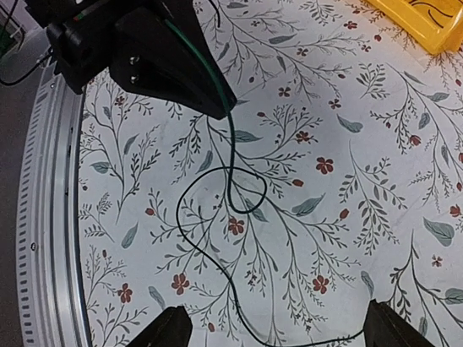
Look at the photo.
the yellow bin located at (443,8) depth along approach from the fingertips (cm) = 32
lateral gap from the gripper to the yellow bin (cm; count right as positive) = 25
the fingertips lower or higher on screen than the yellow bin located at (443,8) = lower
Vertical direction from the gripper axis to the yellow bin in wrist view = up
